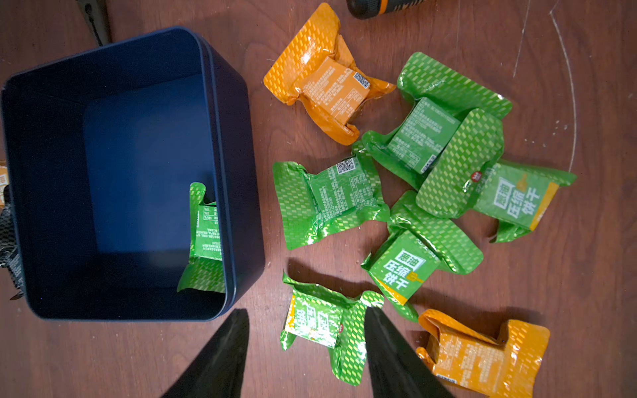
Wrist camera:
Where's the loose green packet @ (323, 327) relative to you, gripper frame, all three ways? Along the gripper's own axes, the loose green packet @ (323, 327) is offset from the fingertips by 9 millimeters right, 73 millimeters down and 49 millimeters forward.
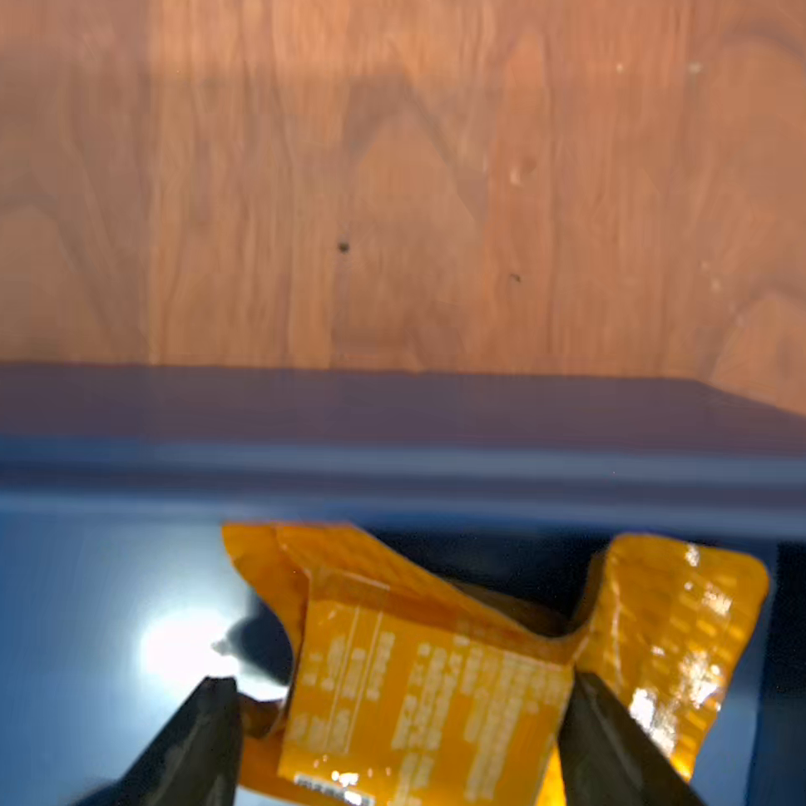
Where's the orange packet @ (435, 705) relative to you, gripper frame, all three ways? Along the gripper's own axes, the orange packet @ (435, 705) is offset from the fingertips by 3 millimeters right, 16 millimeters up and 10 millimeters back.
